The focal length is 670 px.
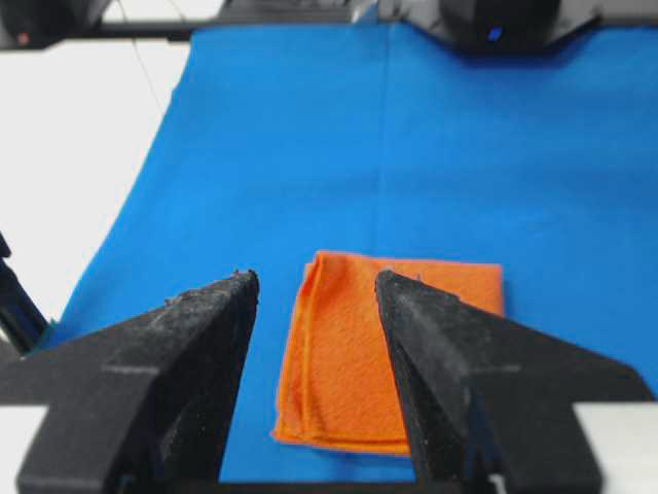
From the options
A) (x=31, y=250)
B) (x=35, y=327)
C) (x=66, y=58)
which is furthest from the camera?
(x=66, y=58)

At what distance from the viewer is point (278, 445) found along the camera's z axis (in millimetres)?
437

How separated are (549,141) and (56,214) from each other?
0.46 metres

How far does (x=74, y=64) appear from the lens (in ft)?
2.51

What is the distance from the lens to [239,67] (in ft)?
2.35

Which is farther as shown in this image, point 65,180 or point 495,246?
point 65,180

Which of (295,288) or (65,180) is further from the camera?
(65,180)

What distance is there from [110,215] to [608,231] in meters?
0.42

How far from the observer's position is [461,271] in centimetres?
49.2

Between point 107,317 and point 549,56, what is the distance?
493 mm

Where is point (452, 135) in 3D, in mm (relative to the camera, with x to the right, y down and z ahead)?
(118, -112, 615)

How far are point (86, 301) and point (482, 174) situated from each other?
346mm

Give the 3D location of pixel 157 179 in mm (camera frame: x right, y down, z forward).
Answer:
(-154, -71, 615)

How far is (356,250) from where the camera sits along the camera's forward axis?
1.764 ft

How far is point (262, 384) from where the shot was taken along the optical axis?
0.47 metres

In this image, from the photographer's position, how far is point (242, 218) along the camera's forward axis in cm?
57.2

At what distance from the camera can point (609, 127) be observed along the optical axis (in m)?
0.60

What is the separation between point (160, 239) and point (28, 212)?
0.520 feet

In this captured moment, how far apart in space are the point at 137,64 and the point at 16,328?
0.41 m

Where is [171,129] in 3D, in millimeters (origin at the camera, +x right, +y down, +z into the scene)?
(-152, -126, 661)

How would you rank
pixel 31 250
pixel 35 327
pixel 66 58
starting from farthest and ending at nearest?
pixel 66 58 > pixel 31 250 > pixel 35 327

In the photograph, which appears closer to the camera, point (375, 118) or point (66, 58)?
point (375, 118)

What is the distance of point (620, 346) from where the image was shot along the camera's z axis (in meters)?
0.46
